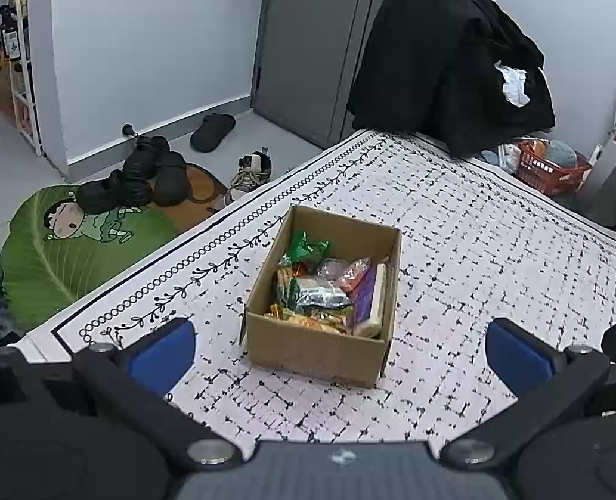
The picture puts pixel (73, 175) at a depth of 1395mm.
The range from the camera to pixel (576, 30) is 968mm.
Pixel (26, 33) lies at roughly 1179mm from the camera.
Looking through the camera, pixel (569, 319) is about 596mm away.
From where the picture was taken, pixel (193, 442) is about 65mm away.
